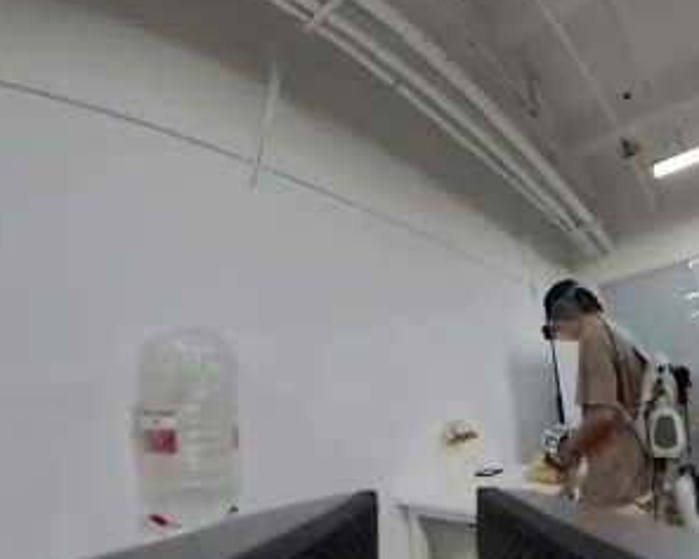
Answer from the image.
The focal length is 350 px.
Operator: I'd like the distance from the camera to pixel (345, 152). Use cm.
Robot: 183.9 cm
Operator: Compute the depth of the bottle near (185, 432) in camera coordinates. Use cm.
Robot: 76.4 cm
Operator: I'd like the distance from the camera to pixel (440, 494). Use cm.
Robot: 135.2 cm
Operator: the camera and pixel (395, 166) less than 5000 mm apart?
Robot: yes
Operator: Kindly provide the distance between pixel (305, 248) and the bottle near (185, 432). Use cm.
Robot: 88.7 cm
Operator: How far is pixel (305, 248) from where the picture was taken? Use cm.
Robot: 148.5 cm
